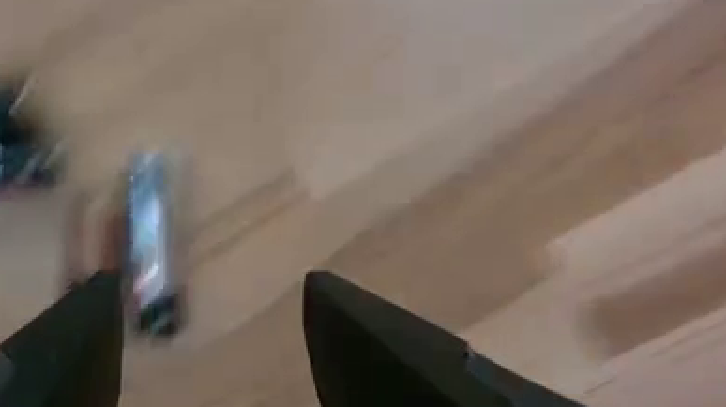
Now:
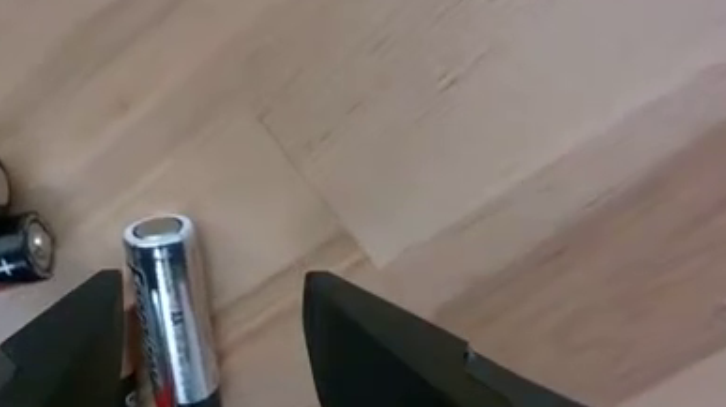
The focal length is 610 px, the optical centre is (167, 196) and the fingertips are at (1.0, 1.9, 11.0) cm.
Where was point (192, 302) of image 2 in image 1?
[170, 218]
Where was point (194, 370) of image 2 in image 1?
[162, 273]
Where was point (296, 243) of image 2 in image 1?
[257, 175]
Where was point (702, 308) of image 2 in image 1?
[535, 245]
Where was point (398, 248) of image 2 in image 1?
[331, 184]
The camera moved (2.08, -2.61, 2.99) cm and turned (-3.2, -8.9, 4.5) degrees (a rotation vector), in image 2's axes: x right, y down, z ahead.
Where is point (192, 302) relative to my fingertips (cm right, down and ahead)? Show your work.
In image 1: (170, 218)
Lens distortion: small
Without the rotation = (170, 218) rotated by (3.2, 8.9, -4.5) degrees = (266, 180)
Disparity in y = 180 - 302 = -122 px
Pixels from centre = 180 - 196 = -16 px
Depth = (focal length · move down - pixels from centre · move ahead) / disparity = (610 · (-2.61) - (-16) · 2.99) / (-122) = (-1592.1 - (-47.84)) / (-122) = -1544.26 / (-122) = 12.7 cm
Right of the camera = (x - centre x) · depth / focal length = (192 - 167) · 12.7 / 610 = 0.5 cm
Down from the camera = (y - centre y) · depth / focal length = (302 - 196) · 12.7 / 610 = 2.2 cm
Offset = (right, down, depth) - fingertips = (0.5, 2.2, 12.7) - (1.0, 1.9, 11.0) = (-0.5, 0.3, 1.7) cm
Between the fingers? maybe
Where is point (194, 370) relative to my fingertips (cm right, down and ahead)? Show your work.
In image 1: (162, 273)
Lens distortion: small
Without the rotation = (162, 273) rotated by (3.2, 8.9, -4.5) degrees = (262, 236)
Disparity in y = 236 - 370 = -134 px
Pixels from centre = 236 - 196 = 40 px
Depth = (focal length · move down - pixels from centre · move ahead) / disparity = (610 · (-2.61) - 40 · 2.99) / (-134) = (-1592.1 - 119.6) / (-134) = -1711.7 / (-134) = 12.8 cm
Right of the camera = (x - centre x) · depth / focal length = (194 - 167) · 12.8 / 610 = 0.6 cm
Down from the camera = (y - centre y) · depth / focal length = (370 - 196) · 12.8 / 610 = 3.7 cm
Offset = (right, down, depth) - fingertips = (0.6, 3.7, 12.8) - (1.0, 1.9, 11.0) = (-0.4, 1.8, 1.8) cm
Between the fingers? no
